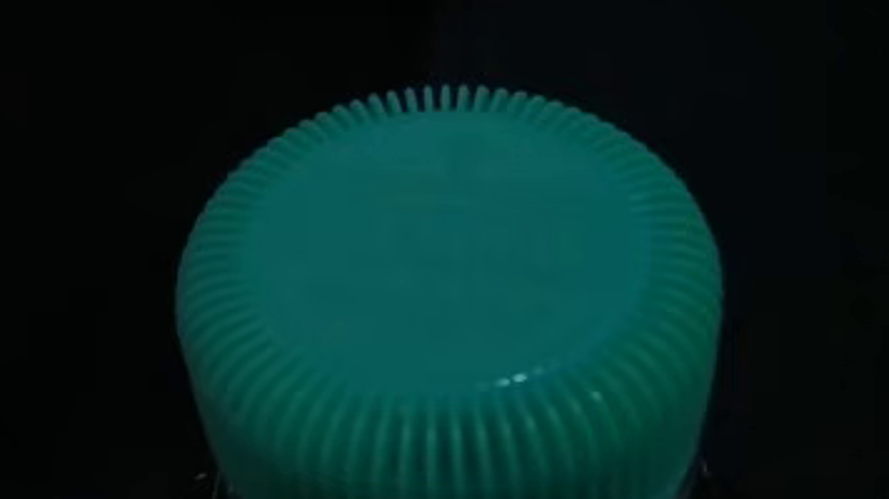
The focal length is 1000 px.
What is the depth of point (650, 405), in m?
0.061
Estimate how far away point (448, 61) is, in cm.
65.9
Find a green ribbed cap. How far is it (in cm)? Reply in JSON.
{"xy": [450, 293], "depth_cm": 6.4}
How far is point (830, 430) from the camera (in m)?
0.619
